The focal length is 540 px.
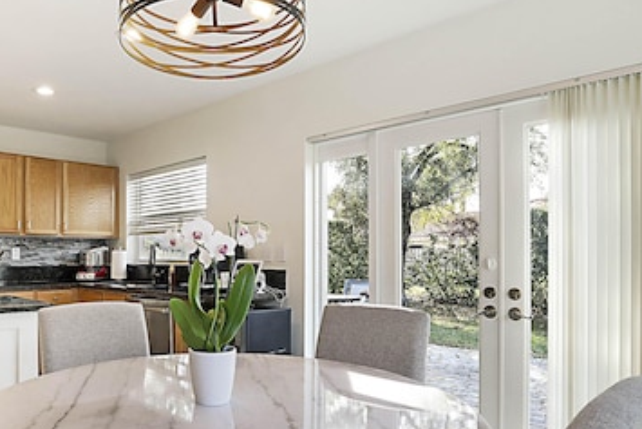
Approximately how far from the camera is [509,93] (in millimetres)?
2885

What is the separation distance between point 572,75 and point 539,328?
3.87ft

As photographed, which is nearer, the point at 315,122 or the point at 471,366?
the point at 471,366

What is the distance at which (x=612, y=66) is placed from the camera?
8.54ft

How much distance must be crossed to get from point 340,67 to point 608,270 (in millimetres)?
1901

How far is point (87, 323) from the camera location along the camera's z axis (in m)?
2.08

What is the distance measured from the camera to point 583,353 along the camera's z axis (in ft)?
8.50

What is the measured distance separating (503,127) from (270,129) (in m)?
1.63

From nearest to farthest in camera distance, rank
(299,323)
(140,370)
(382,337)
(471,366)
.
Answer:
(140,370) < (382,337) < (471,366) < (299,323)

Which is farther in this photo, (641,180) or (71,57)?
(71,57)

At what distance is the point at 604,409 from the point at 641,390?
0.45ft

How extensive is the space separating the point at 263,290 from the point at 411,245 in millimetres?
1019

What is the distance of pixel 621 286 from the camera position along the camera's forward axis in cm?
253

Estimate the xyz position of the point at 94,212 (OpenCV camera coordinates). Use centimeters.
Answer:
(-234, -2, 528)

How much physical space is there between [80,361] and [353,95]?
7.51 ft

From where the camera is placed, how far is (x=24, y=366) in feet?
8.67

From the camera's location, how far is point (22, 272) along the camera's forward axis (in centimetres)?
501

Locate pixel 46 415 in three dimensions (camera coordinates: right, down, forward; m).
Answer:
(-0.67, 0.49, 1.20)

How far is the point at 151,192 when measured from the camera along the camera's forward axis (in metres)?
5.19

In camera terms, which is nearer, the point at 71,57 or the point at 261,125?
the point at 71,57

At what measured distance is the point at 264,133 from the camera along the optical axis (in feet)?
13.1

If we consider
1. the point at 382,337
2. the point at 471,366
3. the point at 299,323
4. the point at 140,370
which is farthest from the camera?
the point at 299,323

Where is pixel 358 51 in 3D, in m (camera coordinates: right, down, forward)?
(0.20, -0.98, 3.46)
